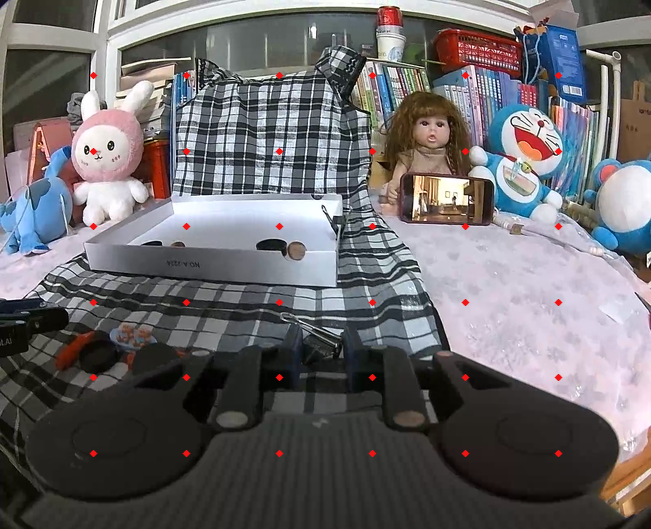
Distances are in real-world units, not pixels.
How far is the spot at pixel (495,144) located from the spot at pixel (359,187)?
29.8 cm
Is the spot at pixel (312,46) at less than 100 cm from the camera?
yes
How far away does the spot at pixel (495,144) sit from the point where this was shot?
50.5 cm
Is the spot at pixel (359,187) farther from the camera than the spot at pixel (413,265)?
yes
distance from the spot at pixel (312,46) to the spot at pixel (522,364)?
94.5 cm
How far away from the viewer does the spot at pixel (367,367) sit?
8.9 cm
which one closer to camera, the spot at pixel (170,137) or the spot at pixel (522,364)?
the spot at pixel (522,364)
